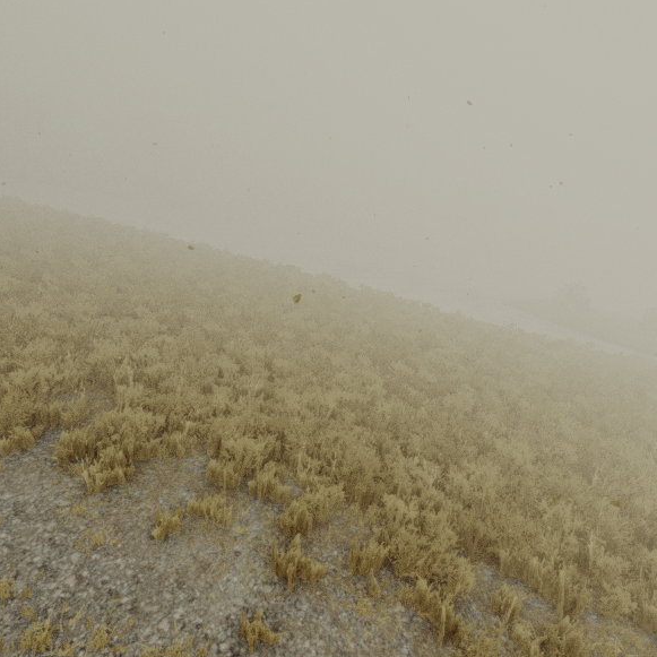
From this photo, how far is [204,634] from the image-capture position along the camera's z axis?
3.23 metres

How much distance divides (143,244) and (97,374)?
545 inches

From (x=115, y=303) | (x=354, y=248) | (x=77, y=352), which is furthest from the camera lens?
(x=354, y=248)

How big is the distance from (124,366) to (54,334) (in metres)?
1.81

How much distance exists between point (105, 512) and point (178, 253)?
1892cm

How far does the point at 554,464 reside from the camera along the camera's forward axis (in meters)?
6.75

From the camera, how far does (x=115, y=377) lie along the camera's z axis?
273 inches

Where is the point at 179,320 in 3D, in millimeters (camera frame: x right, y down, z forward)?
(-4181, -232, 10318)

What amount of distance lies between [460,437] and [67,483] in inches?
247

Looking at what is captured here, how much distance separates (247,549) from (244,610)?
2.12ft

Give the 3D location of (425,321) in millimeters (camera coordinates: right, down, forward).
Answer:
(4237, -306, 15565)

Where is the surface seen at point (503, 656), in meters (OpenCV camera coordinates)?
(1.68, 3.14, 3.47)

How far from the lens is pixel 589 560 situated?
4907 millimetres

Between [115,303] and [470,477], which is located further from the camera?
[115,303]

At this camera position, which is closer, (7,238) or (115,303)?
(115,303)

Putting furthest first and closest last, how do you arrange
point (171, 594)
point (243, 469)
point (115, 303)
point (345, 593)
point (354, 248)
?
point (354, 248) > point (115, 303) > point (243, 469) > point (345, 593) > point (171, 594)

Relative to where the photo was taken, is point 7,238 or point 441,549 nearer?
point 441,549

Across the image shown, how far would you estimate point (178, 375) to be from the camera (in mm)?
7005

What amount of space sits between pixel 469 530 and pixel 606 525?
2.39m

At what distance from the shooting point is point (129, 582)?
353 cm

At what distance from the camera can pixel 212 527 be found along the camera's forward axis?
4258 millimetres
